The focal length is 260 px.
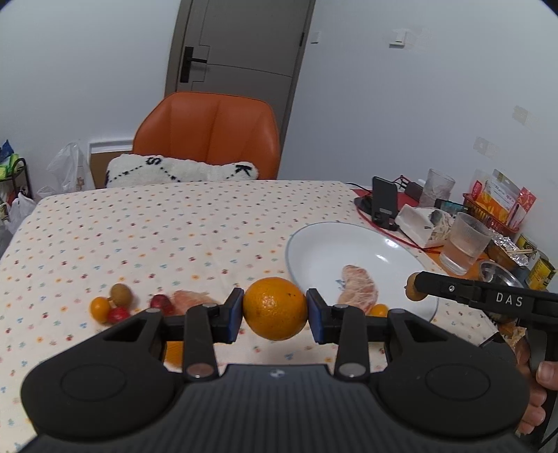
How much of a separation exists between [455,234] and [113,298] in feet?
1.717

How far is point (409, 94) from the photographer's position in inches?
34.77

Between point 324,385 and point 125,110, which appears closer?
point 324,385

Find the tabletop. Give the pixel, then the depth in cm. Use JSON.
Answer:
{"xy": [167, 227], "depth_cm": 35.8}

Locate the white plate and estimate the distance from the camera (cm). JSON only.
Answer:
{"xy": [314, 251], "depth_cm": 34.6}

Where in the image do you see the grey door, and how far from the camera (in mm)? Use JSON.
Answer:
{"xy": [241, 63], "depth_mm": 1389}

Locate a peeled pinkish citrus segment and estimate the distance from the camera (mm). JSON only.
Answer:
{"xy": [359, 291], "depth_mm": 287}

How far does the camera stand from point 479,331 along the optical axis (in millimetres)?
279

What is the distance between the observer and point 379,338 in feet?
0.311

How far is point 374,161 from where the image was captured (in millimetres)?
1130

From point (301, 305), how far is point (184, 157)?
779mm

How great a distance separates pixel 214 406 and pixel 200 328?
3.9 cm

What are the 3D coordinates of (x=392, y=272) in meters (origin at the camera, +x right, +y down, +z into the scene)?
(0.167, 0.057, 0.349)

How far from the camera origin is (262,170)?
2.415ft

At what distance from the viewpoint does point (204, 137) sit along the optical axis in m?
0.781

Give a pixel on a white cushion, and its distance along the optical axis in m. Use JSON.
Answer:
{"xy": [181, 170], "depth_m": 0.698}

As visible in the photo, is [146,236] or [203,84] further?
[203,84]

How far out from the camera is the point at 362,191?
64.9 centimetres

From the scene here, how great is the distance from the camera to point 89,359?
0.053 m

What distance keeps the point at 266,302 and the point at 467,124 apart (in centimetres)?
97.8

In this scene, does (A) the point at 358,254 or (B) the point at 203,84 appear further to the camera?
(B) the point at 203,84

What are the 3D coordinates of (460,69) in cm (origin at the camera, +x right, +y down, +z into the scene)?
(68.4, -61.3, 63.9)
